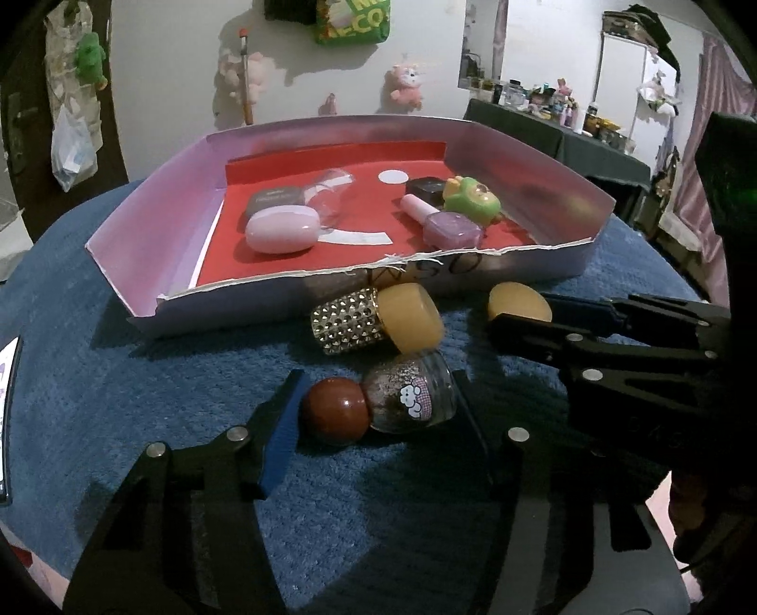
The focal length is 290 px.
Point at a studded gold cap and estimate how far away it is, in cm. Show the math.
Pixel: (374, 320)
Edges: (313, 333), (377, 313)
Size in the image = sqrt((377 - 313)^2 + (333 - 313)^2) = 67 px
Physical size ≈ 3.0 cm
Distance from the camera = focal length * physical size / size in the image = 290 * 3.0 / 67 = 13.0 cm
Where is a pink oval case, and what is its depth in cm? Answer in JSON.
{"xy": [282, 231], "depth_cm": 17.7}
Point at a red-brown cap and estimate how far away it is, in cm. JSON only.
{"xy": [336, 411], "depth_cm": 9.6}
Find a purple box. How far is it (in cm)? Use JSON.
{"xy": [521, 272], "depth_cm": 16.1}
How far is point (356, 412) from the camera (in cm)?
9.8
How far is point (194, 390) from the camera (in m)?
0.117
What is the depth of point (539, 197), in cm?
23.0
